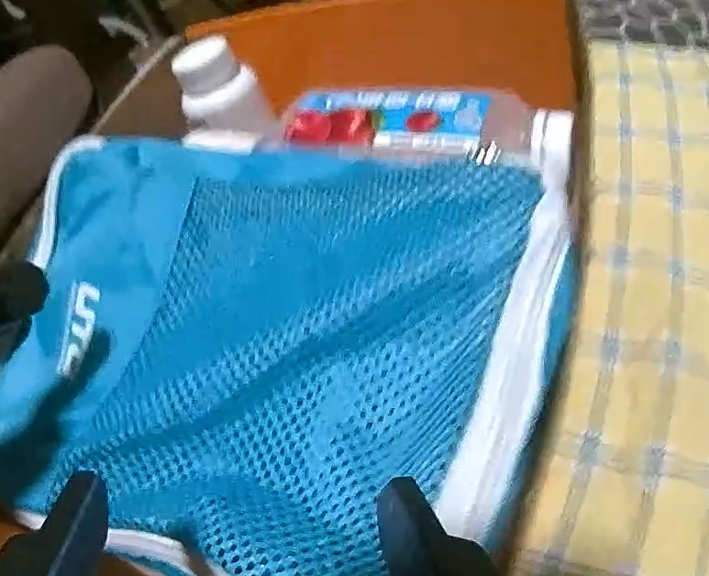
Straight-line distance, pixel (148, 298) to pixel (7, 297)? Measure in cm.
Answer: Best guess: 6.2 cm.
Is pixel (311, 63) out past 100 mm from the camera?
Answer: Yes.
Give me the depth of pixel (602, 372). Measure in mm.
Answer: Approximately 212 mm.
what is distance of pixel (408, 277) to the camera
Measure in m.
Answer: Around 0.171 m.
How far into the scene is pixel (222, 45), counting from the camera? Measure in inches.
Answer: Close to 11.3 in.
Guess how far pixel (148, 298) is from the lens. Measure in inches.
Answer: About 8.1 in.
